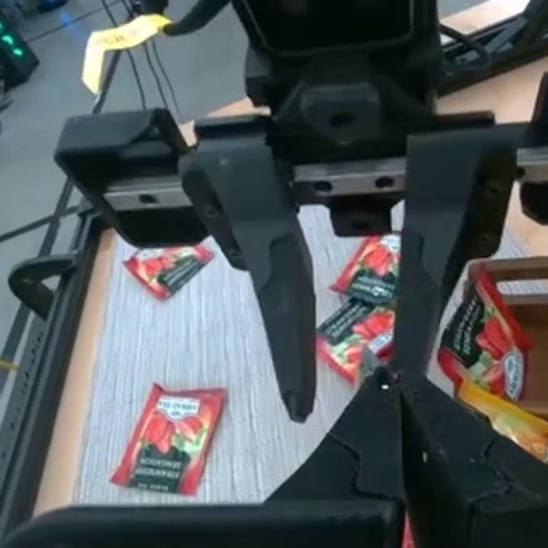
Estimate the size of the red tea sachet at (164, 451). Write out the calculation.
True span ≈ 6.9 cm
Endpoints: (153, 488), (183, 391)
Apparent span = √((183 − 153)² + (488 − 391)²) = 102 px
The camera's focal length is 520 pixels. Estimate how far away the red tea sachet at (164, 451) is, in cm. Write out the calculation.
Depth = focal length × true span ÷ apparent span = 520 × 6.9 ÷ 102 = 35.2 cm
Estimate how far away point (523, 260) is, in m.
0.298
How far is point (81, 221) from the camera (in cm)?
57.6
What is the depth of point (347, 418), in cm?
8.2
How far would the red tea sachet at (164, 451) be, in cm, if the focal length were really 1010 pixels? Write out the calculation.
Depth = focal length × true span ÷ apparent span = 1010 × 6.9 ÷ 102 = 68.3 cm
